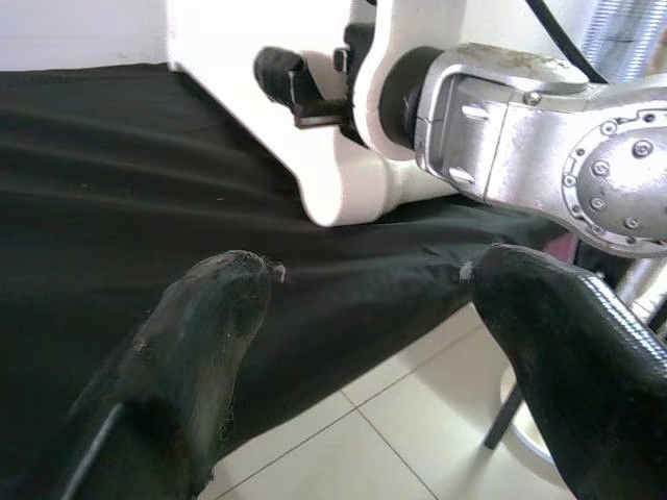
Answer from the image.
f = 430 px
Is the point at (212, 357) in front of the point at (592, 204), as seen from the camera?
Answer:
yes
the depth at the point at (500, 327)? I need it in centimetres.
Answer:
8.8
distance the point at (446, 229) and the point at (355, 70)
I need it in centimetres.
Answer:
14.0
